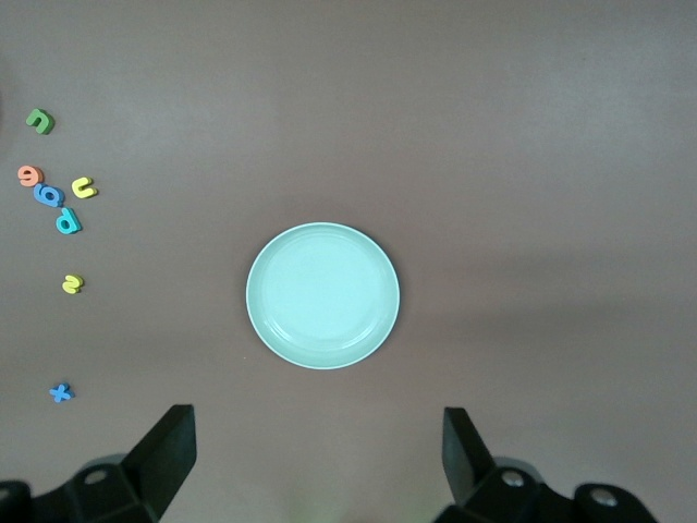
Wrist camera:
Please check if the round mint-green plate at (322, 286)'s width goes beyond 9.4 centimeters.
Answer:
Yes
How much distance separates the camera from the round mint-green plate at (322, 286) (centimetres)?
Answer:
56.4 centimeters
